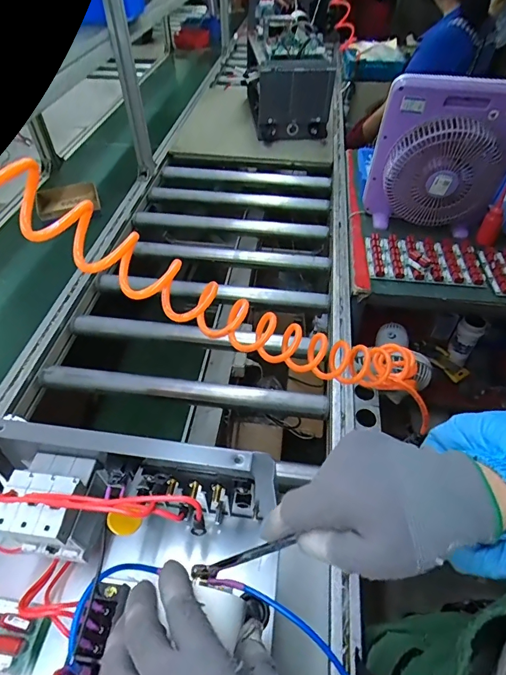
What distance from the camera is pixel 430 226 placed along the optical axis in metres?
1.07

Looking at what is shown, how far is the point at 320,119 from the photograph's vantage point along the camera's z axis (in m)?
1.42

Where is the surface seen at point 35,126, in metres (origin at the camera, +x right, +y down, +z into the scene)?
(-0.666, -0.647, 1.230)

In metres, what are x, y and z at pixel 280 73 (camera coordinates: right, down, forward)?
(0.087, -0.848, 1.295)

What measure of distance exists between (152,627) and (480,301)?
0.93 meters

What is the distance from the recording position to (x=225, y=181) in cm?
133.8

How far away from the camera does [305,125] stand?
56.64 inches

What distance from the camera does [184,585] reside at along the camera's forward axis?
27.1 cm

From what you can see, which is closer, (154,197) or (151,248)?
(151,248)

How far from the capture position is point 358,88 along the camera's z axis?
72.16 inches

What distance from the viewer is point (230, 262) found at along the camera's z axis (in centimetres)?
110.3

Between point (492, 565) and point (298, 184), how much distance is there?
124.7cm

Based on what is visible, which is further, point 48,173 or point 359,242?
point 48,173

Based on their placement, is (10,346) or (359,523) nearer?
(359,523)

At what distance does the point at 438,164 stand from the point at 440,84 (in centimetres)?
15.5

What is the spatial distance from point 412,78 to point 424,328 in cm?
69.3

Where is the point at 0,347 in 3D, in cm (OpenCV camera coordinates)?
(-52.9, 2.2, 83.8)

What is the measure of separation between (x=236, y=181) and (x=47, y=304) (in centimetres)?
74.6

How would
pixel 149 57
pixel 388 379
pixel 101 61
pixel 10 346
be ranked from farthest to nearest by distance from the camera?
pixel 149 57 → pixel 101 61 → pixel 10 346 → pixel 388 379

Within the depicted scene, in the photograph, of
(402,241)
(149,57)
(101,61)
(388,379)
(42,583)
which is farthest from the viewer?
(149,57)

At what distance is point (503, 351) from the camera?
1.32 meters

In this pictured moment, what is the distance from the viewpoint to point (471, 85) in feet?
2.76

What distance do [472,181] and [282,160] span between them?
665 millimetres
